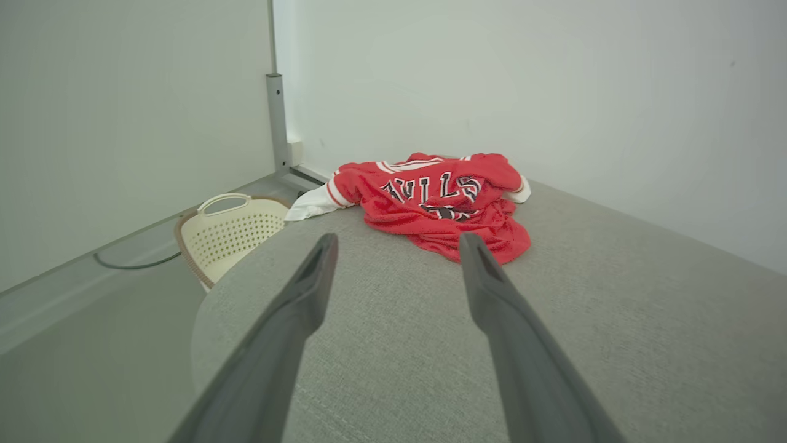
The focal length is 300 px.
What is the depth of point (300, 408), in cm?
21.8
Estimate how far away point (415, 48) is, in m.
0.70
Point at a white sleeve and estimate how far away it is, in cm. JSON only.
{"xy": [518, 195], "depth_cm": 42.1}
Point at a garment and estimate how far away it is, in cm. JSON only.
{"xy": [433, 197], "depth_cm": 35.6}
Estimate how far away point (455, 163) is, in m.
0.39
